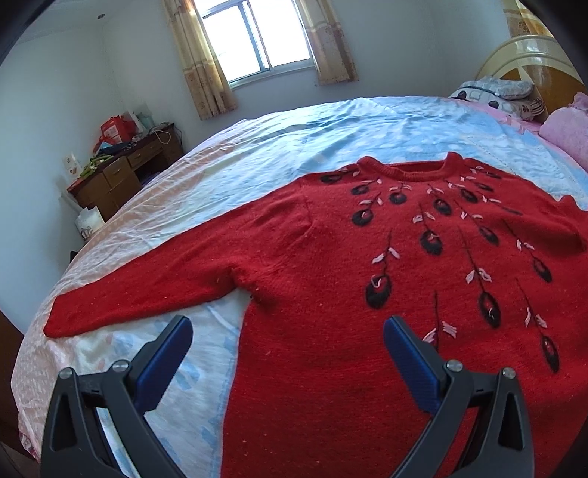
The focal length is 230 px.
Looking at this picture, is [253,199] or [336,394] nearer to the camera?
[336,394]

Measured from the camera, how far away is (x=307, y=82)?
1.697 meters

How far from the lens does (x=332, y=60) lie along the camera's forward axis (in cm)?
145.0

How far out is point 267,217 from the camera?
26.9 cm

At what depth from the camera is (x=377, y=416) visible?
3.47 inches

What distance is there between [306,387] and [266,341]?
4.3cm

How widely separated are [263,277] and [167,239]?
0.657 feet

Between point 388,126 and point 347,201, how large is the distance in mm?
385

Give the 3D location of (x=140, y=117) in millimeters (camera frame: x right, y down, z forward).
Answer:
(-1604, -1325, 1769)

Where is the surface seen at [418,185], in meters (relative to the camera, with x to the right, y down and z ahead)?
(0.156, -0.069, 0.252)

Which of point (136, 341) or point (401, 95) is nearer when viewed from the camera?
point (136, 341)

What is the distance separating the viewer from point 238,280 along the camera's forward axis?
0.622 ft

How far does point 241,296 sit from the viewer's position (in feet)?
0.604

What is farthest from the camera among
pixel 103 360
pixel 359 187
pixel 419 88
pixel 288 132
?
pixel 419 88

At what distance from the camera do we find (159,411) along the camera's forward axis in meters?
0.112

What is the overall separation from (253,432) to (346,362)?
0.232 feet

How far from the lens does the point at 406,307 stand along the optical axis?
5.36 inches
